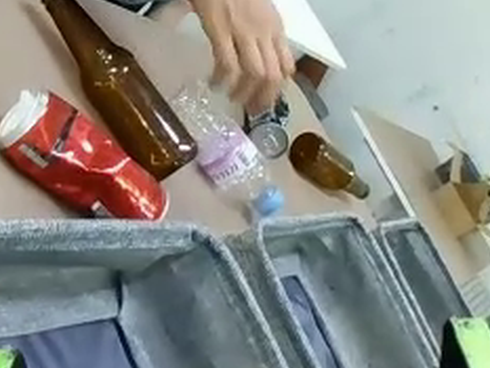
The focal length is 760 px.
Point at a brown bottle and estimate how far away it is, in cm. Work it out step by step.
Location: (135, 112)
Edges: (90, 97), (136, 63)
Size in the image = √((136 - 90)² + (97 - 63)²) = 57 px
Real size ≈ 5.1 cm
Distance from the camera = focal length × real size / size in the image = 760 × 5.1 / 57 = 68.0 cm
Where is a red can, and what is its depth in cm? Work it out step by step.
Location: (51, 139)
Edges: (60, 198), (108, 134)
Size in the image = √((108 - 60)² + (198 - 134)²) = 80 px
Real size ≈ 5.6 cm
Distance from the camera = focal length × real size / size in the image = 760 × 5.6 / 80 = 53.2 cm
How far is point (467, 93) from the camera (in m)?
3.852
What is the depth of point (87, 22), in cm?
65.5
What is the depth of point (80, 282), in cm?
46.8
